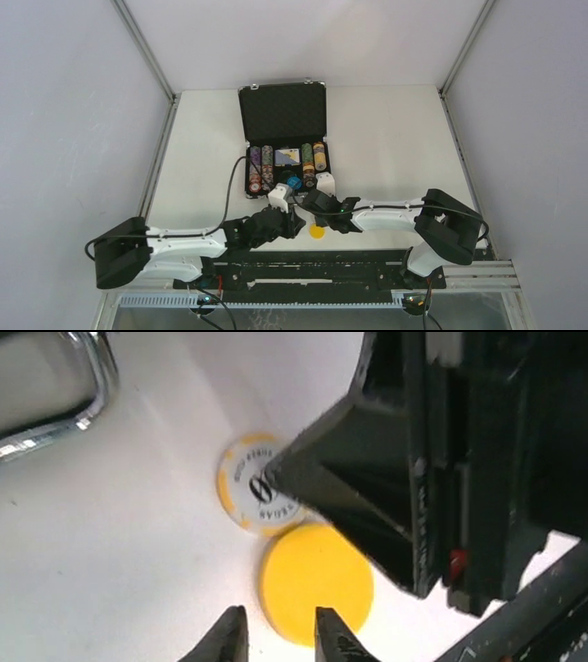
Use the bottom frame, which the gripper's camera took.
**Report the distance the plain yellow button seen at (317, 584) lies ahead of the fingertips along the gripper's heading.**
Roughly 50 millimetres.

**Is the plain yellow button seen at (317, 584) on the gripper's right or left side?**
right

